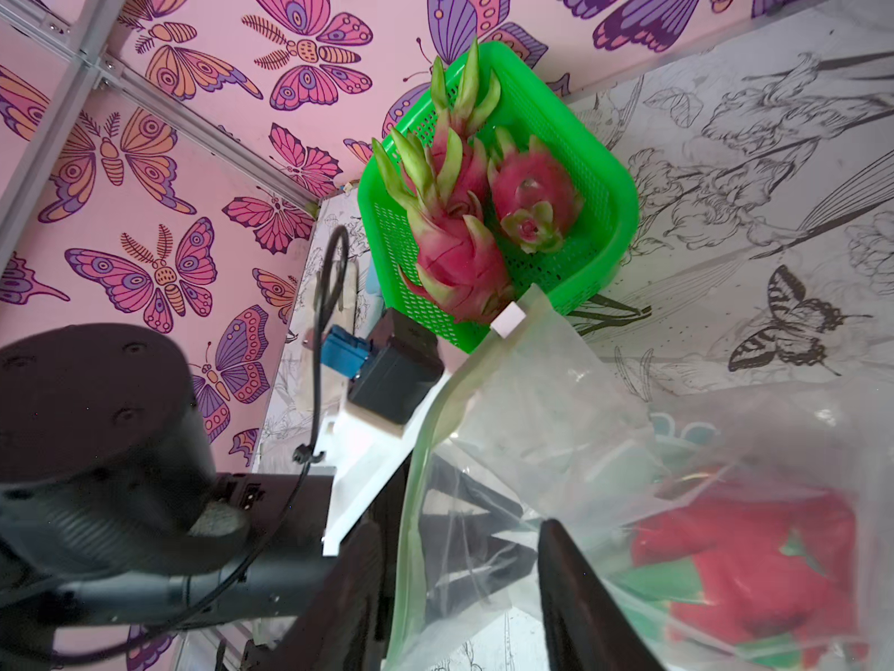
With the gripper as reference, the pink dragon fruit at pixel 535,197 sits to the right.
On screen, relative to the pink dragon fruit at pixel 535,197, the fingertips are lower.
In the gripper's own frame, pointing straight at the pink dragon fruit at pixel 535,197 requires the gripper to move up.
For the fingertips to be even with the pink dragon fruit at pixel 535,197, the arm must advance 32cm.
